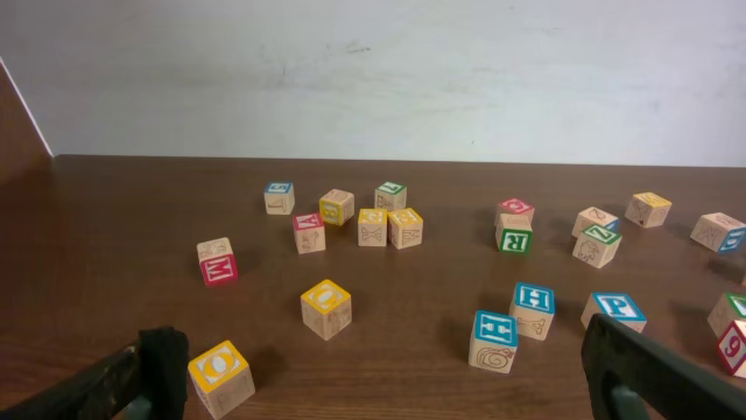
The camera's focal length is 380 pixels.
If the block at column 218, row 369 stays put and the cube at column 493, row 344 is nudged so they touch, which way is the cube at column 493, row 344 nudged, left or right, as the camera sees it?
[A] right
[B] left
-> [B]
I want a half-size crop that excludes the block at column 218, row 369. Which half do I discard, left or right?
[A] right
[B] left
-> [B]
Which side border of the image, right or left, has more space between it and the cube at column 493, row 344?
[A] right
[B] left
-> [B]
